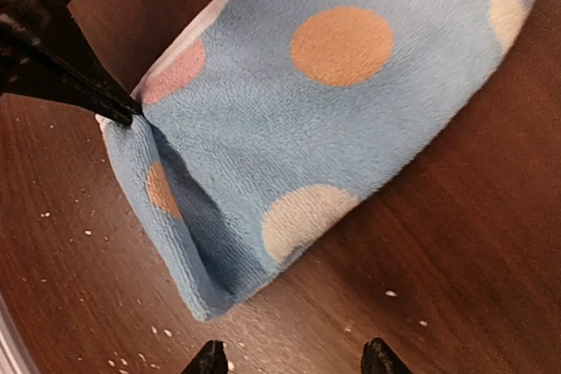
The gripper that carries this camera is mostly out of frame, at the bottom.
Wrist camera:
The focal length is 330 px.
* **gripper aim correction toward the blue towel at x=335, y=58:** 0.018 meters to the right; 0.080 meters up.
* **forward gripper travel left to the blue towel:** 0.084 meters.
